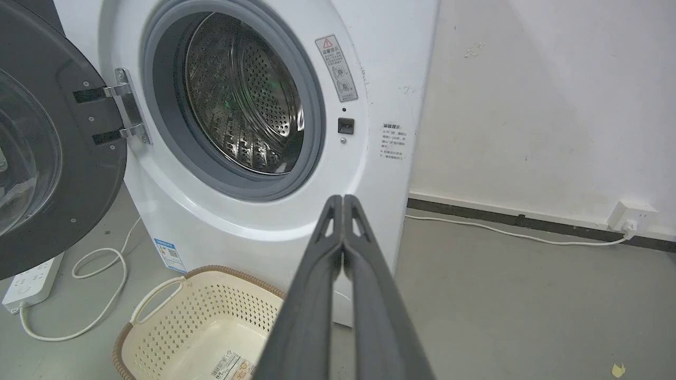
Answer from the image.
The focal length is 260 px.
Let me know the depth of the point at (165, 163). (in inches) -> About 20.7 inches
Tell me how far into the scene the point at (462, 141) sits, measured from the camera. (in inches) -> About 32.0 inches
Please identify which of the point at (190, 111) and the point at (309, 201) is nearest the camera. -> The point at (309, 201)
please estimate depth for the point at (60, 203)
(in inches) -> About 17.0 inches
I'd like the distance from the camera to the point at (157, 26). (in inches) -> About 14.8 inches
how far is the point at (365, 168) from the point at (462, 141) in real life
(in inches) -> About 23.2 inches
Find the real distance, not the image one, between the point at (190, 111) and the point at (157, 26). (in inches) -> About 6.9 inches
